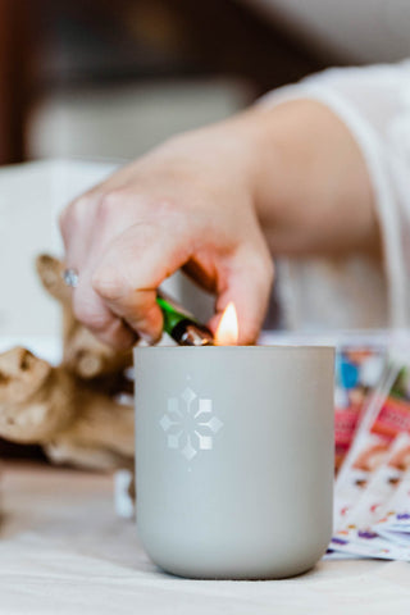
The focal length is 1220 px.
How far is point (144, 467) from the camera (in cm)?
49.6
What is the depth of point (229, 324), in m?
0.521
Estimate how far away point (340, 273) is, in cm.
93.5
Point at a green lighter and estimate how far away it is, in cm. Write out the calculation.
Pixel: (182, 326)
Edge pixels: (156, 301), (210, 345)
Size in the image = sqrt((210 - 156)^2 + (345 - 301)^2) = 70 px
True size: about 3.1 cm
Distance = focal length * true size / size in the image = 1220 * 3.1 / 70 = 54.0 cm
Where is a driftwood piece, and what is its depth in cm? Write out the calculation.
Pixel: (74, 332)
Edge pixels: (39, 256), (104, 374)
Size in the image = sqrt((104 - 39)^2 + (374 - 256)^2) = 135 px
True size: about 6.8 cm
Distance = focal length * true size / size in the image = 1220 * 6.8 / 135 = 61.5 cm
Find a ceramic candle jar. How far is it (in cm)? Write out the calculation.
Pixel: (235, 459)
Edge pixels: (235, 346), (235, 577)
Size in the image = 577 - 346 = 231 px
True size: about 9.1 cm
Distance = focal length * true size / size in the image = 1220 * 9.1 / 231 = 48.1 cm
